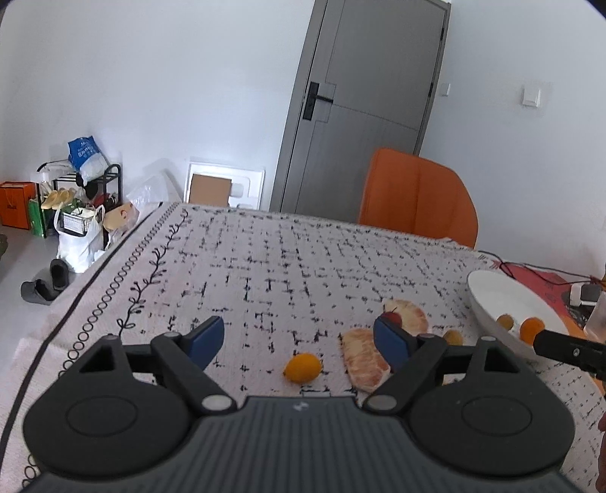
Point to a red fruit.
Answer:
(394, 318)

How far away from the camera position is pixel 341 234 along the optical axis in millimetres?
486

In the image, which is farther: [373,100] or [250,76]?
[373,100]

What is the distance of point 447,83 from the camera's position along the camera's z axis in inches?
53.69

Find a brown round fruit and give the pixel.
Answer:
(452,335)

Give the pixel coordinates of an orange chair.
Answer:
(416,200)

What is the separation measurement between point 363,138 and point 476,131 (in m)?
0.71

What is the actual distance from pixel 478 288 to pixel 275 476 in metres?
0.43

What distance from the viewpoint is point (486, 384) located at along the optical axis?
0.06 meters

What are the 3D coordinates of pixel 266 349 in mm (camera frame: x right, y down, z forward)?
(-29, 82, 229)

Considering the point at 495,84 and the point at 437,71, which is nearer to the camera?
the point at 495,84

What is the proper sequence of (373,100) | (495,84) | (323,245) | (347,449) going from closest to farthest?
1. (347,449)
2. (323,245)
3. (495,84)
4. (373,100)

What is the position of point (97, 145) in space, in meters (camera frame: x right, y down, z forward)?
(-1.329, -0.706, 1.393)

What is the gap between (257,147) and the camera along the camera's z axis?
5.226ft

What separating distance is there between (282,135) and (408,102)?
0.85 metres

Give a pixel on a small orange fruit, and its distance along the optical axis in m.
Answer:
[303, 368], 0.203 m

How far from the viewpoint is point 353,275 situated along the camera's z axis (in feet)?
1.20

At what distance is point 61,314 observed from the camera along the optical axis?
0.19 meters

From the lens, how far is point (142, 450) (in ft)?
0.13

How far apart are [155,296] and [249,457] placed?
247 millimetres

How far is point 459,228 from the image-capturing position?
2.760 feet
